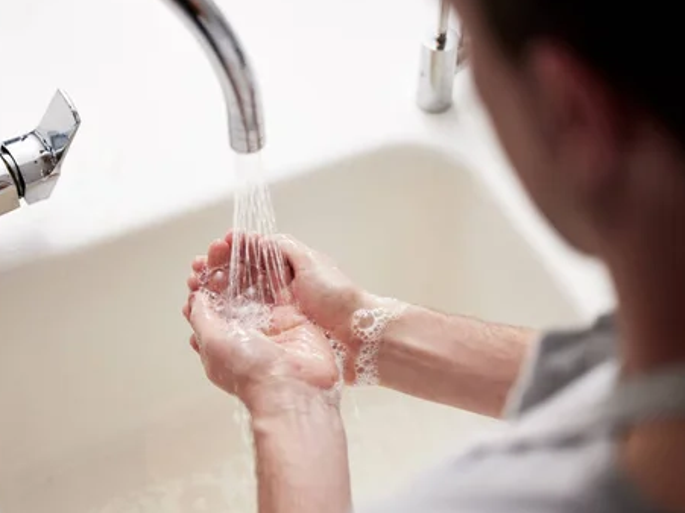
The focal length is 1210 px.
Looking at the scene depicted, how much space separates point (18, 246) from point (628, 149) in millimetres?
603

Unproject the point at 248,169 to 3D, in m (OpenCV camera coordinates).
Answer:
(-0.06, -0.06, 0.77)

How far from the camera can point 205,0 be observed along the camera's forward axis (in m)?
0.62

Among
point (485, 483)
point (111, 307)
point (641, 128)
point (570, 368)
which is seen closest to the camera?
point (641, 128)

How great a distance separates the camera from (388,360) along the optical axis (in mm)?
843

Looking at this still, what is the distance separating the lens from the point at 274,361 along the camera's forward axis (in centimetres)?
79

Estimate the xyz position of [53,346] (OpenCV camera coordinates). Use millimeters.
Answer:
(-221, 69, 922)

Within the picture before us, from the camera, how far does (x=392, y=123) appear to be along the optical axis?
99 cm

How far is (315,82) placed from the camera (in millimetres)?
1013

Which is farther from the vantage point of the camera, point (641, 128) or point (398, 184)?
point (398, 184)

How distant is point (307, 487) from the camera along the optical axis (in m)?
0.70

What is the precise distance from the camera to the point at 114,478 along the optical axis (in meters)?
1.00

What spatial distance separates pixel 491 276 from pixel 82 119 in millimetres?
357

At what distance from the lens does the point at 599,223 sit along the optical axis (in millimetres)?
393

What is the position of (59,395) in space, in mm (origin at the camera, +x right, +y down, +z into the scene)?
(-222, 109, 946)

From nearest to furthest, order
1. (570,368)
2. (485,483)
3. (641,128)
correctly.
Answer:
(641,128) < (485,483) < (570,368)

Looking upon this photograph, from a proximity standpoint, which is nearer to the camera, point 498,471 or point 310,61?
point 498,471

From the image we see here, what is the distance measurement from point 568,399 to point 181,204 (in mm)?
476

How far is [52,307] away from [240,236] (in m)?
0.17

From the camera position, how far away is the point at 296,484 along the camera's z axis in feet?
2.31

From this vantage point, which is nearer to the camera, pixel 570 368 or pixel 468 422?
pixel 570 368

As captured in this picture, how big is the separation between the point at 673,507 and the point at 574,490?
1.4 inches

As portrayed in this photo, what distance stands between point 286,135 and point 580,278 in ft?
0.85
